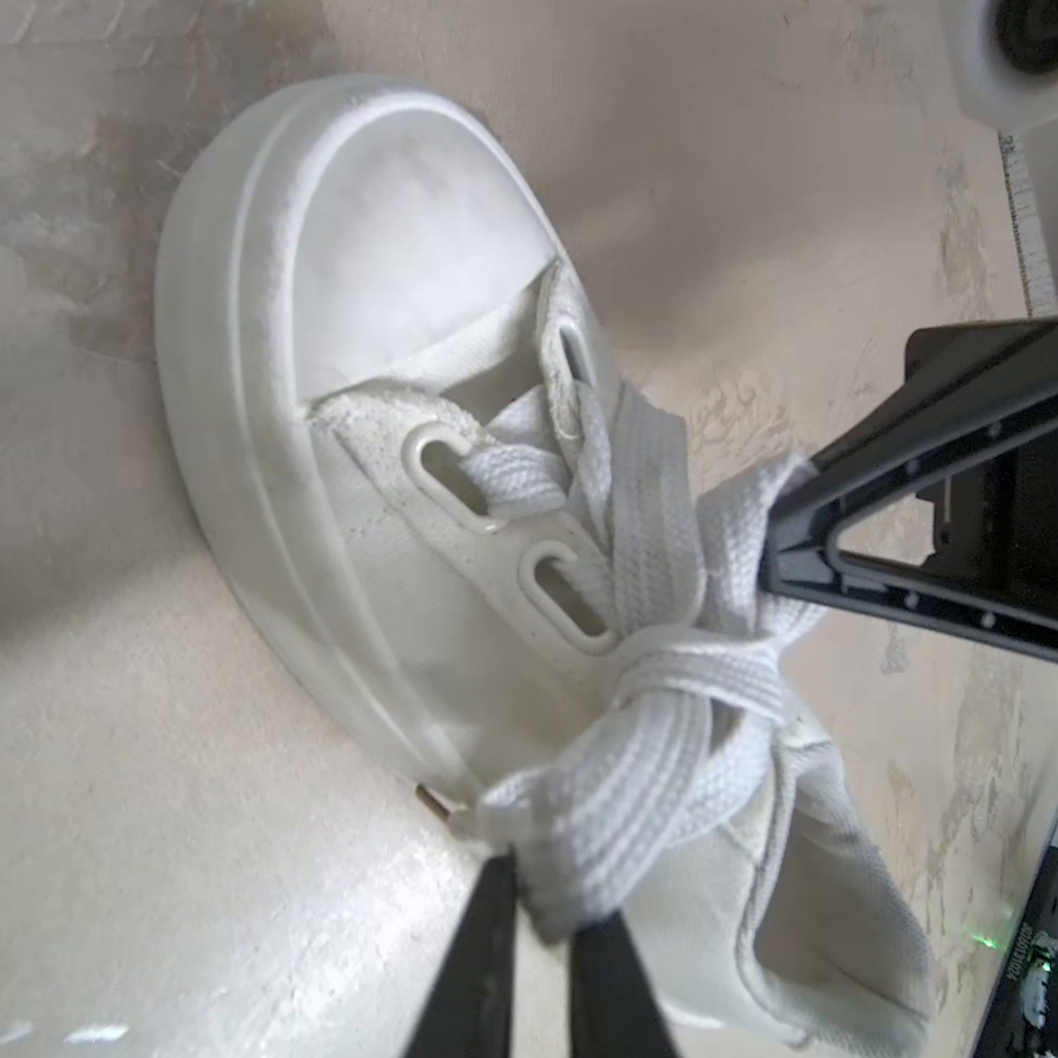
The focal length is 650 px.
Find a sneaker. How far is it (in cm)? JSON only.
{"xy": [475, 561], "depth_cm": 12.5}
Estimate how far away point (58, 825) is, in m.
0.126
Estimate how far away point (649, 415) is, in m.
0.145
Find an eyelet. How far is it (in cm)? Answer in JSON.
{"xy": [430, 433], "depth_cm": 12.1}
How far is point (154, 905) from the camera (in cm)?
13.5
